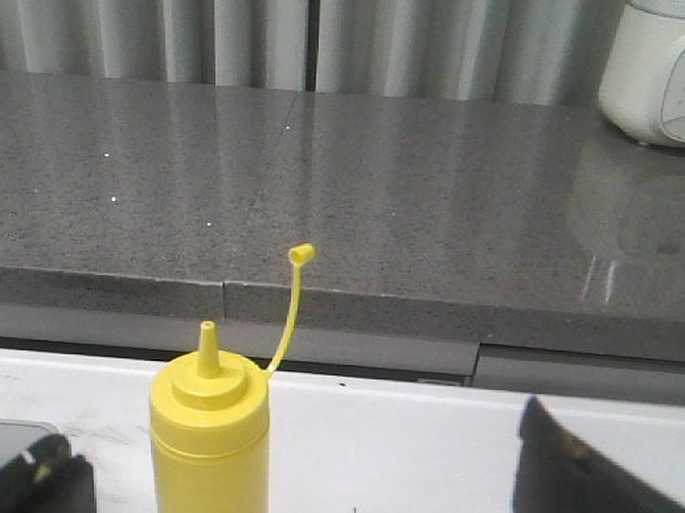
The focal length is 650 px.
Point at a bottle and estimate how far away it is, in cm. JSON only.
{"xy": [209, 413], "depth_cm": 31.2}
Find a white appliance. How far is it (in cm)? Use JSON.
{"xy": [656, 89], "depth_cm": 81.9}
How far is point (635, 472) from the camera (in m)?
0.507
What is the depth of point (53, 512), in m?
0.099
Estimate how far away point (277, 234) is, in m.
0.639
